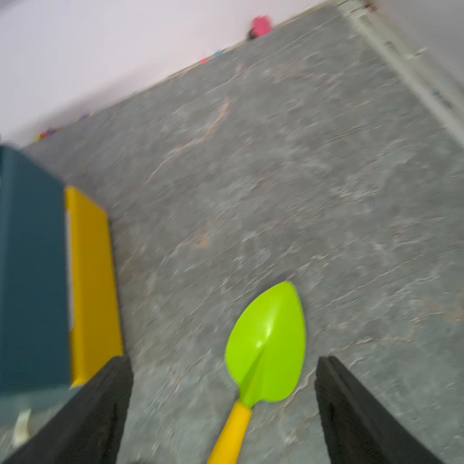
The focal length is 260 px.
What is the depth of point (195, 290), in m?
0.299
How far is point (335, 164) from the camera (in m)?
0.319
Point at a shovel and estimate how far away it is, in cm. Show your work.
Position in the image: (266, 342)
Opposite edges: (228, 369), (298, 380)
Apparent size = √((298 - 228)² + (380 - 369)²) = 71 px
Actual size ≈ 6.6 cm
Distance from the camera = focal length · actual size / apparent size = 260 · 6.6 / 71 = 24.2 cm
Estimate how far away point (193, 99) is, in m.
0.421
